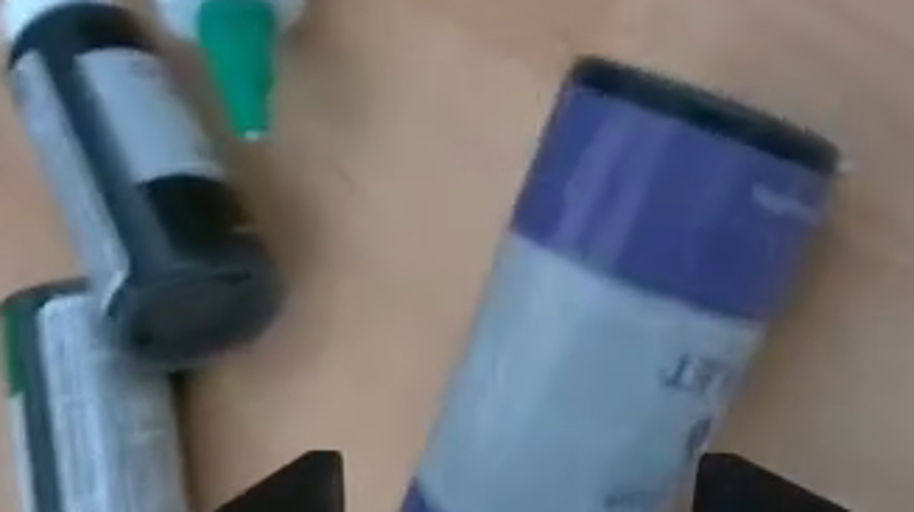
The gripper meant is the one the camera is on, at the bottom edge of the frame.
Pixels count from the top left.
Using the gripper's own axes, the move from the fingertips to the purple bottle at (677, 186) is 1.6 centimeters right, 3.7 centimeters up and 0.0 centimeters forward.
